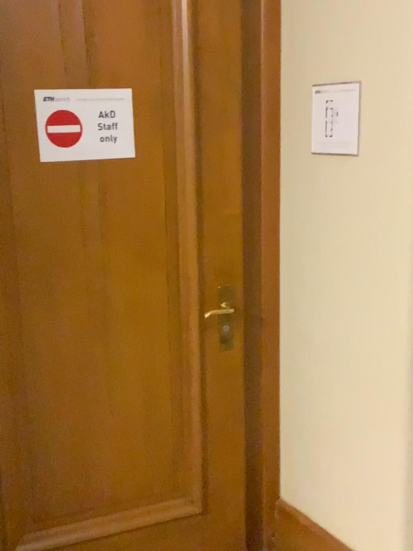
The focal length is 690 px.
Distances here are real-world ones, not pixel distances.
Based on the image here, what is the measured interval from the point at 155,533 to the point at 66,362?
29.4 inches

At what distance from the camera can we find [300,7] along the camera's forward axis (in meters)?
2.23

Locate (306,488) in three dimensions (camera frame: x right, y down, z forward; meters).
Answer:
(0.37, 0.78, 2.55)

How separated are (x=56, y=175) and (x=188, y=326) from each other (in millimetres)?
678

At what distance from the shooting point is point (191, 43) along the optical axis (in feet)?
7.19

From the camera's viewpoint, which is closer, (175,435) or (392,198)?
(392,198)

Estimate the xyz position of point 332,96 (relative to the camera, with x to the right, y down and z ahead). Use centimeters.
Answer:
(39, -55, 214)

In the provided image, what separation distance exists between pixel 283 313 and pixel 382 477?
657mm

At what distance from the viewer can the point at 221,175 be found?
2351 mm

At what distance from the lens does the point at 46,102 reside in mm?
2061

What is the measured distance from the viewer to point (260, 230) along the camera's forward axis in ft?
7.99

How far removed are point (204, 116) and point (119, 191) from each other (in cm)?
38

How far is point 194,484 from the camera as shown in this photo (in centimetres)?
252

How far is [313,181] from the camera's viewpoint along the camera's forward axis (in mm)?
2298

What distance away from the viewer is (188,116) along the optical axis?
88.0 inches

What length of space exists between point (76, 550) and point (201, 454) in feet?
1.76

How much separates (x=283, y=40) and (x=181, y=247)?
0.77m

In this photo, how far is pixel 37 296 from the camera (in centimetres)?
218

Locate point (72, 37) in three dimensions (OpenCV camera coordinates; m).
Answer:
(-0.40, -0.72, 2.06)
